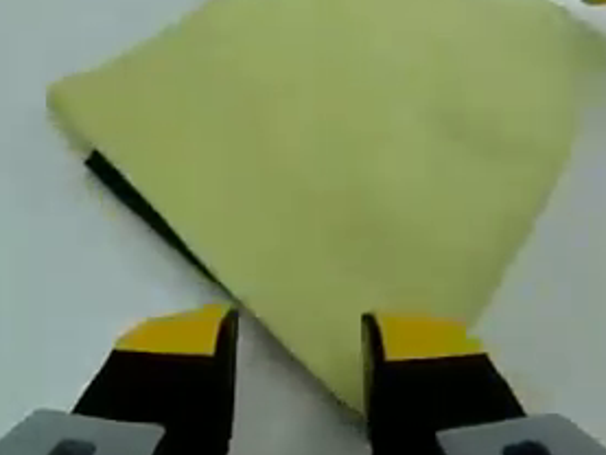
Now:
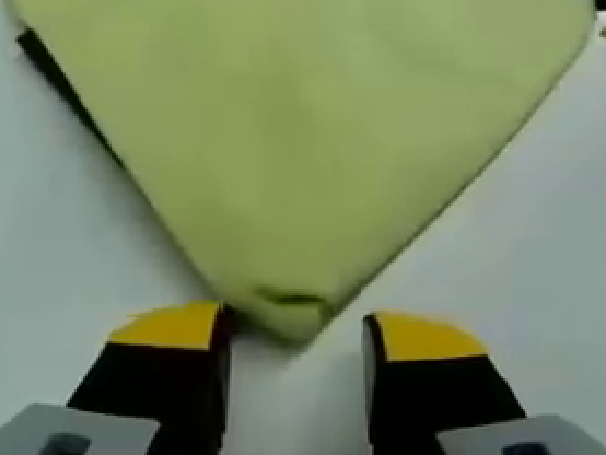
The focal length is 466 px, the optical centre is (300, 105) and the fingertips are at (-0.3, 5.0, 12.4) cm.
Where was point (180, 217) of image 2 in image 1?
[271, 313]
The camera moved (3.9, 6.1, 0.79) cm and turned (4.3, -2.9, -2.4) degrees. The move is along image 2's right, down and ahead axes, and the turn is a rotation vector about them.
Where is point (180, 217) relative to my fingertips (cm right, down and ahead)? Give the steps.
Same point in image 1: (271, 313)
Lens distortion: too large to triangulate
Depth ≈ 13.6 cm
Right of the camera ≈ -3.7 cm
Down from the camera ≈ 3.4 cm
From the fingertips = (right, down, depth) − fingertips = (-3.7, 3.4, 13.6) − (-0.3, 5.0, 12.4) = (-3.4, -1.6, 1.2) cm
Between the fingers? maybe
